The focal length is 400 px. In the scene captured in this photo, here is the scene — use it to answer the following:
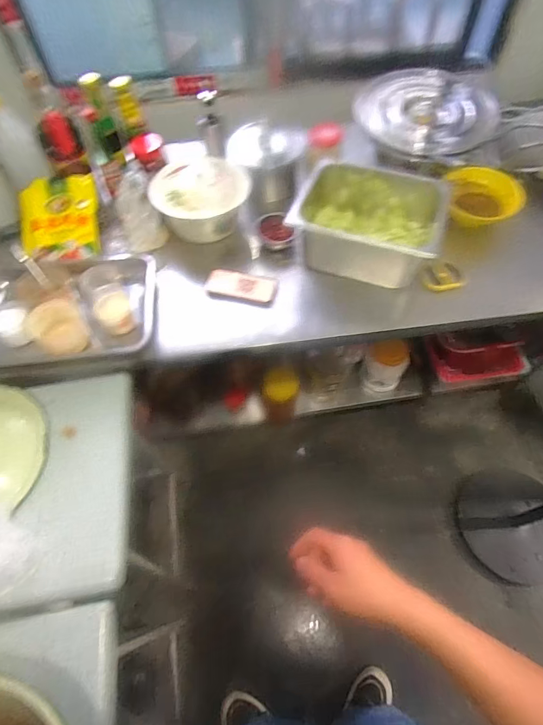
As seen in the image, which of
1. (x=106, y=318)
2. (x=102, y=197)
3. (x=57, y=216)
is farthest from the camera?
(x=102, y=197)

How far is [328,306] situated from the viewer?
1.01m

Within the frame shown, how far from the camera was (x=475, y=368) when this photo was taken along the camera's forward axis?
1365 millimetres

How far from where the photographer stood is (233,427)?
1393 millimetres

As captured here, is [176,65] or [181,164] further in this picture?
[176,65]

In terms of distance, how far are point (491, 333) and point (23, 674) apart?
1400mm

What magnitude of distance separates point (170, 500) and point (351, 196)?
3.320ft

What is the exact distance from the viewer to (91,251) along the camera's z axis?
0.95m

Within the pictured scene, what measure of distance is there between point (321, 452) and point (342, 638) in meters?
0.55

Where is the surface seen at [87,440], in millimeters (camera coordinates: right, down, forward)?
(-349, 148, 754)

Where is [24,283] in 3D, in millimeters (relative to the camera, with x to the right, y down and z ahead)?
(-539, -171, 867)

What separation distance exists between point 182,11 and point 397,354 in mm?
1419

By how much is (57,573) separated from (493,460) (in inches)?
54.25

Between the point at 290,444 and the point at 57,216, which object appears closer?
the point at 57,216

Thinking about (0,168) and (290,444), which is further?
(290,444)

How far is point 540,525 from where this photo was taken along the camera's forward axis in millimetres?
1253

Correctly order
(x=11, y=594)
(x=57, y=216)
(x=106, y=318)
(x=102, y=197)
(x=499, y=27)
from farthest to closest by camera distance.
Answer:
1. (x=499, y=27)
2. (x=102, y=197)
3. (x=57, y=216)
4. (x=106, y=318)
5. (x=11, y=594)

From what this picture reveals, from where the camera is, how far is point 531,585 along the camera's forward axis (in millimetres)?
1188

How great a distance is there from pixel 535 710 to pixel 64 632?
0.59 meters

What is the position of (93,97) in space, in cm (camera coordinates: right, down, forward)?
(-43.1, -64.0, 96.0)

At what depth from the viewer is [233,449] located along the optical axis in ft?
4.60

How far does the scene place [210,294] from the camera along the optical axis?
0.91 m

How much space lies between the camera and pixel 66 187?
966 millimetres
